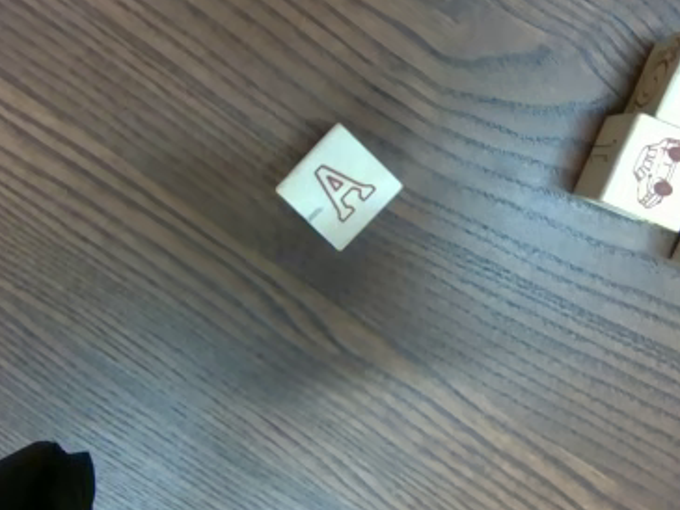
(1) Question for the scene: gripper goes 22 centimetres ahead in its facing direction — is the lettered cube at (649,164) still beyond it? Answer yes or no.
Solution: No
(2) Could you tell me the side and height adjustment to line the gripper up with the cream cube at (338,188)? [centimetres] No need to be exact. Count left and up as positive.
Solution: [1, 1]
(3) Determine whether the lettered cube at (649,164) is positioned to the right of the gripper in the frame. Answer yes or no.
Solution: Yes
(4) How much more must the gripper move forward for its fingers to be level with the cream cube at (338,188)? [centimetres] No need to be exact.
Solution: 11
